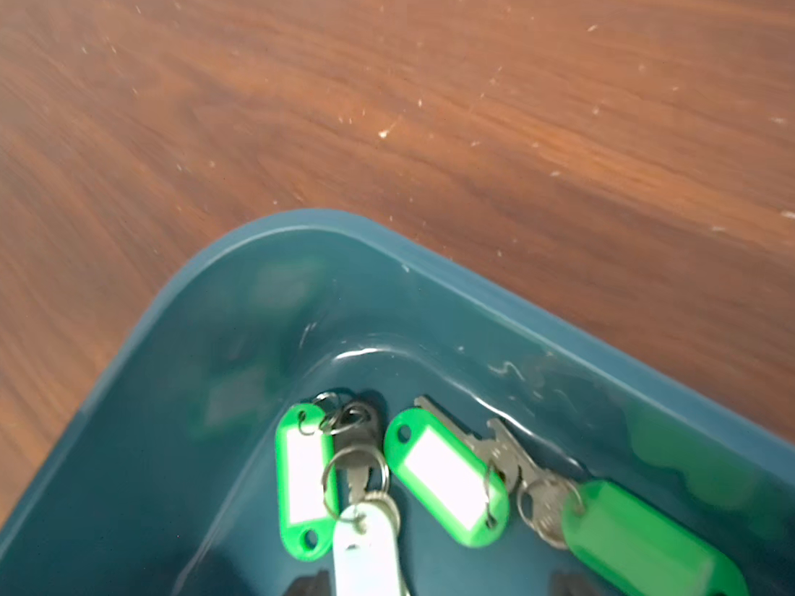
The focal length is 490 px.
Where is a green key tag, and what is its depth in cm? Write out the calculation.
Location: (436, 465)
Opposite edges: (394, 419), (501, 534)
Apparent size = √((501 - 394)² + (534 - 419)²) = 157 px
Actual size ≈ 4.8 cm
Distance = focal length × actual size / apparent size = 490 × 4.8 / 157 = 15.0 cm
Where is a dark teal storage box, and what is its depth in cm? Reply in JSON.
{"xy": [137, 568], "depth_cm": 15.2}
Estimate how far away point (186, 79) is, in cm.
27.2
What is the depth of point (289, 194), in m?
0.22
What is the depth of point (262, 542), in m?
0.17
